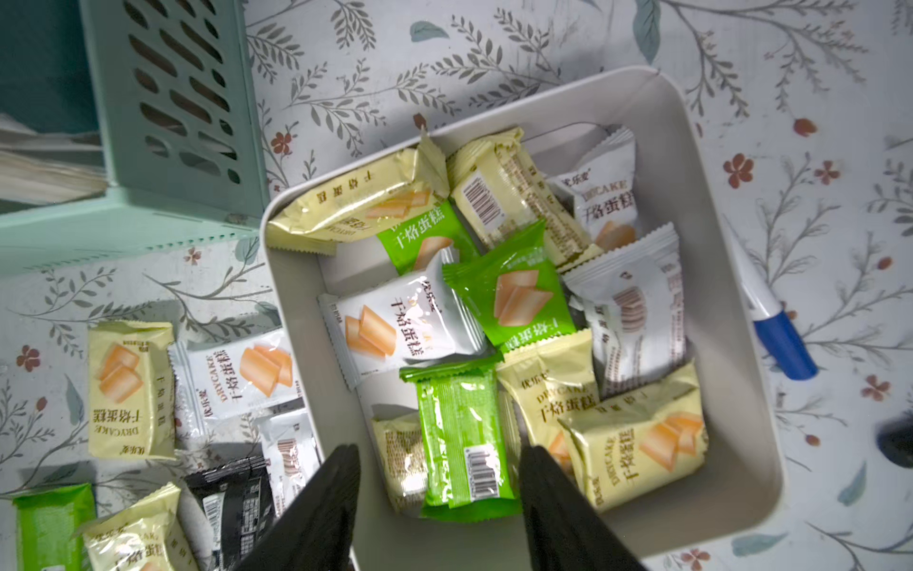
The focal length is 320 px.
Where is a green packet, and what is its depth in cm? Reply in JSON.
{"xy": [509, 284], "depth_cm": 15.0}
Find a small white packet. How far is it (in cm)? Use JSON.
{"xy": [626, 286], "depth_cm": 14.9}
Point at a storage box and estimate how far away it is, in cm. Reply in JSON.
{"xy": [721, 500], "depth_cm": 14.1}
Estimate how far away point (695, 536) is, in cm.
13.2
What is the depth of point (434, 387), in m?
0.162
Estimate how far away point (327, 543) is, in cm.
7.2
